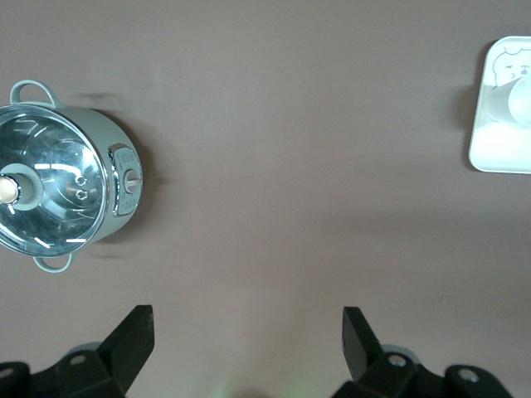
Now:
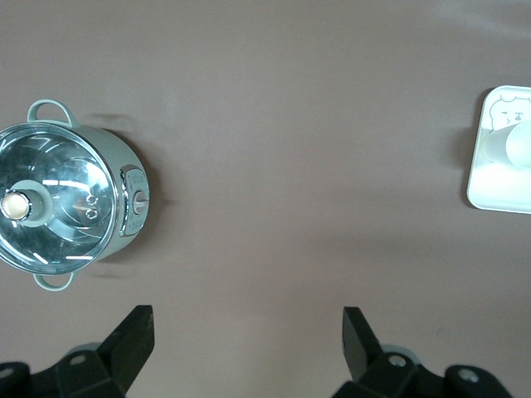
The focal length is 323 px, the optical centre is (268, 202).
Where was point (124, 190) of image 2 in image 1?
[114, 169]
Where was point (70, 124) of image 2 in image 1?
[53, 105]
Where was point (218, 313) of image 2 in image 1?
[219, 289]
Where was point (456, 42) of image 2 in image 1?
out of view
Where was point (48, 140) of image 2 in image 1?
[36, 123]
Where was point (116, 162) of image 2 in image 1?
[104, 142]
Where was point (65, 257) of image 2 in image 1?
[64, 239]
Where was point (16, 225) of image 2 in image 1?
[8, 209]
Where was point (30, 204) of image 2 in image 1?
[19, 187]
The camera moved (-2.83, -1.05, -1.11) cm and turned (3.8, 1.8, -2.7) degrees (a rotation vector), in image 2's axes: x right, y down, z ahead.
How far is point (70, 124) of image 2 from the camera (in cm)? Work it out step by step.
Same point in image 1: (53, 105)
Lens distortion: small
Without the rotation = (53, 105) rotated by (-3.8, -1.8, 2.7) degrees = (47, 116)
Disparity in x = 47 - 70 = -23 px
Pixels from centre = 47 - 268 = -221 px
Depth = (focal length × move right - pixels from centre × move ahead) / disparity = (323 × (-2.83) - (-221) × (-1.11)) / (-23) = (-914.09 - 245.31) / (-23) = -1159.4 / (-23) = 50.4 cm
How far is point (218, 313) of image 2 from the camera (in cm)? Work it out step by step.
Same point in image 1: (219, 289)
Lens distortion: small
Without the rotation = (219, 289) rotated by (-3.8, -1.8, 2.7) degrees = (203, 310)
Disparity in x = 203 - 218 = -15 px
Pixels from centre = 203 - 268 = -65 px
Depth = (focal length × move right - pixels from centre × move ahead) / disparity = (323 × (-2.83) - (-65) × (-1.11)) / (-15) = (-914.09 - 72.15) / (-15) = -986.24 / (-15) = 65.7 cm
